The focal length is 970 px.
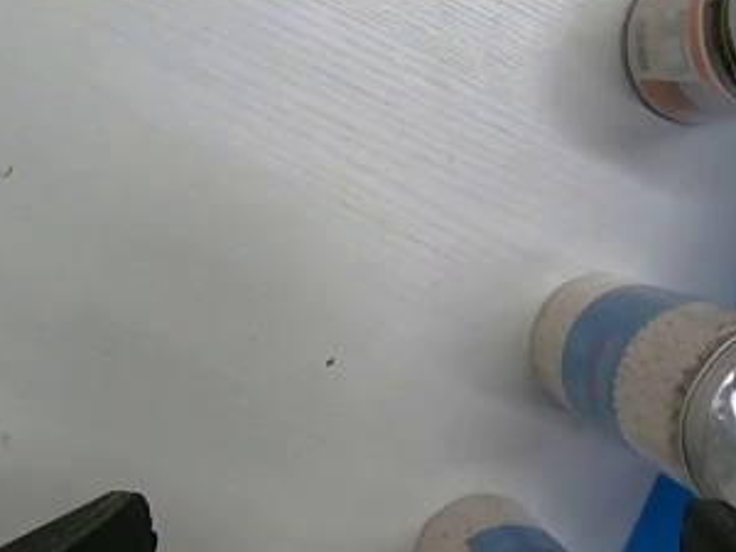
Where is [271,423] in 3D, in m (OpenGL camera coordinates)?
(-0.038, -0.059, -0.385)

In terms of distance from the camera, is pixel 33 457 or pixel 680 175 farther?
pixel 680 175

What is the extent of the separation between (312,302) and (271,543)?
101 millimetres

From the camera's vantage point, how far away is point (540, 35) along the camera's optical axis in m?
0.388

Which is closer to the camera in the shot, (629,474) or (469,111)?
(469,111)

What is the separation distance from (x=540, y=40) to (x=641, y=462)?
183 millimetres

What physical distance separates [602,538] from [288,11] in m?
0.254

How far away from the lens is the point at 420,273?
38.9 cm

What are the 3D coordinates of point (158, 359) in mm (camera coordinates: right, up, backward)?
(-80, -33, -376)

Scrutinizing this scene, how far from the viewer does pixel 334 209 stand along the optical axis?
0.382 meters

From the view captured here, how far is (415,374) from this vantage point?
39.2 centimetres

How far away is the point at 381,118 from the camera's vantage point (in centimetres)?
38.1

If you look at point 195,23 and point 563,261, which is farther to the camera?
point 563,261

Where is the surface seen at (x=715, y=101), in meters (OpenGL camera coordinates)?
(0.123, 0.061, -0.343)

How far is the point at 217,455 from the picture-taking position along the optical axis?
1.256 feet

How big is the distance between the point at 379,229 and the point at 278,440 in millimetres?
93

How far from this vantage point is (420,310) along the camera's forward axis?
391 mm

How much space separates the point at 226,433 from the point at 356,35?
16.0 cm

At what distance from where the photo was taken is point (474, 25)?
383 mm

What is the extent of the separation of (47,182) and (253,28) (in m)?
0.094

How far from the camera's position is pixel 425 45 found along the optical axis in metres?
0.381
